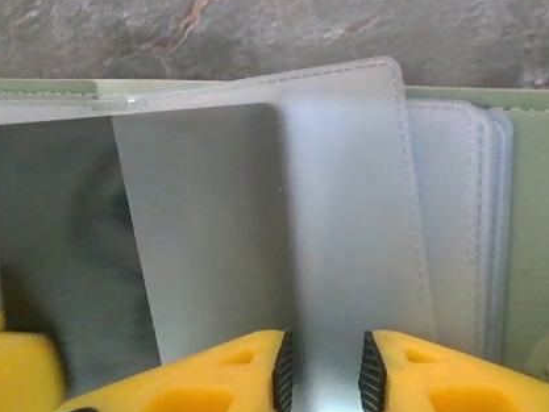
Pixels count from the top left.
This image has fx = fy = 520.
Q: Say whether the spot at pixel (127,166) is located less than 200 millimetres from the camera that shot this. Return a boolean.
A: true
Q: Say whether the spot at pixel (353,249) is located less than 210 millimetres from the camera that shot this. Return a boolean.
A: true
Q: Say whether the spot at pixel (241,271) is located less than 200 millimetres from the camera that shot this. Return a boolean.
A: true
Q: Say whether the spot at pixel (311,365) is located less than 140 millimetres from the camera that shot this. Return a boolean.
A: true
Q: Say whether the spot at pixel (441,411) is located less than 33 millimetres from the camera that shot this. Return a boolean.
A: false
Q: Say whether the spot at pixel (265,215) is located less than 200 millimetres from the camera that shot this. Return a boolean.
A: true
